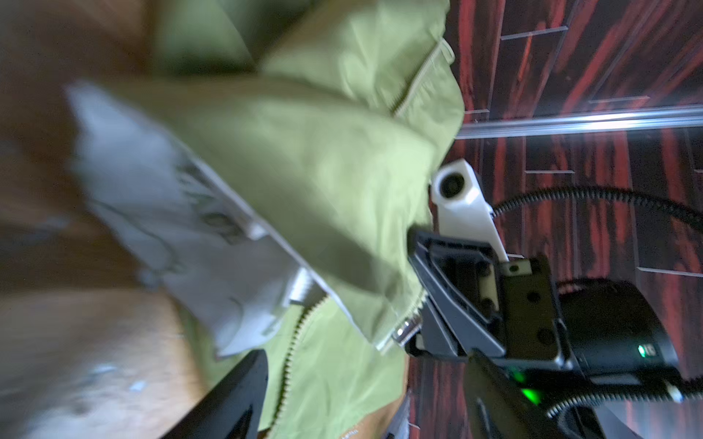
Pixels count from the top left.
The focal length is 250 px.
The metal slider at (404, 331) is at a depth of 12 centimetres.
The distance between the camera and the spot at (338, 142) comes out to 8 centimetres.
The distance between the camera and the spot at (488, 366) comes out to 8 centimetres.
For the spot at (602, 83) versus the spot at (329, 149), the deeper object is the spot at (602, 83).
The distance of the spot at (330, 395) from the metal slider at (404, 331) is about 14 centimetres.
